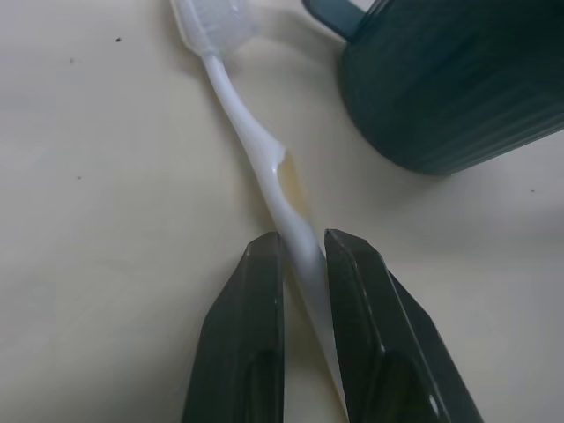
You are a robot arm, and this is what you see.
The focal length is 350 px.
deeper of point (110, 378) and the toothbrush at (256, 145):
the toothbrush at (256, 145)
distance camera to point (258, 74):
12 cm
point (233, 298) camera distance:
7 cm
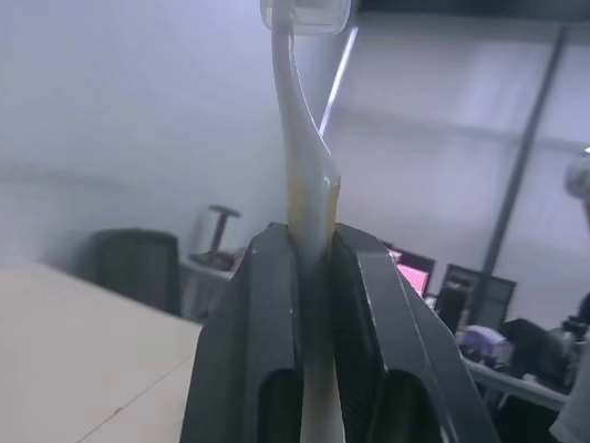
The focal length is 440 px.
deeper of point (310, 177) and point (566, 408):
point (566, 408)
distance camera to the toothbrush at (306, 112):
10 cm
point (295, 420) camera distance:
6 cm
